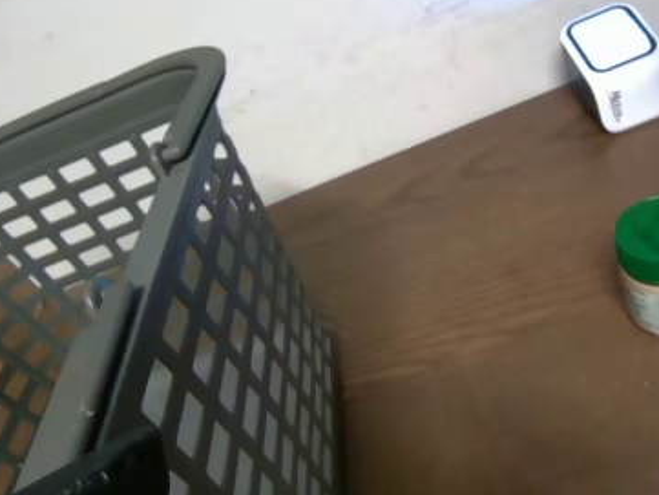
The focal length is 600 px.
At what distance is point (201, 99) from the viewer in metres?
0.324

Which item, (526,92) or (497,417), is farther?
(526,92)

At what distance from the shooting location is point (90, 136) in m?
0.445

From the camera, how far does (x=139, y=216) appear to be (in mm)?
484

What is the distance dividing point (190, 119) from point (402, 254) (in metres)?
0.331

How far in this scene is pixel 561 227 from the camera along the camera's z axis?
0.526 metres

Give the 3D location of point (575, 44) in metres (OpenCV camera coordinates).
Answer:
(0.263, -0.218, 0.601)

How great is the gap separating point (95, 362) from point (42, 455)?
0.030 meters

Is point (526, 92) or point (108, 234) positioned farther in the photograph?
point (526, 92)

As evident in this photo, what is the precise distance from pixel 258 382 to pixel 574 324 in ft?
0.855

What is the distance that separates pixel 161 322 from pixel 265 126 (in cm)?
52.4

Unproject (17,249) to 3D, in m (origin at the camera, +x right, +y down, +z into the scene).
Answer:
(-0.241, 0.001, 0.501)

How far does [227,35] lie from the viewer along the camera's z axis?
66.4cm

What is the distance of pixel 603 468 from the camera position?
0.359 m

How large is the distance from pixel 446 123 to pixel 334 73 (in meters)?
0.150

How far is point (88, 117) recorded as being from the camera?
437mm

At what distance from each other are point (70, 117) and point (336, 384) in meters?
0.274

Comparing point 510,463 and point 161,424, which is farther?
point 510,463

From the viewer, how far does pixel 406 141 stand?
74.3 centimetres

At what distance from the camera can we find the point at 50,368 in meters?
0.520

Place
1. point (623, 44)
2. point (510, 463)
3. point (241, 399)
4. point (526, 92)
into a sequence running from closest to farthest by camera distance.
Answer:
point (241, 399)
point (510, 463)
point (623, 44)
point (526, 92)

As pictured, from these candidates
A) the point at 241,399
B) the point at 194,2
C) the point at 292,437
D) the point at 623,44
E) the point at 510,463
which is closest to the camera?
the point at 241,399

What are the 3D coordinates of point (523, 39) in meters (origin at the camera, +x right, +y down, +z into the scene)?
(0.226, -0.243, 0.665)
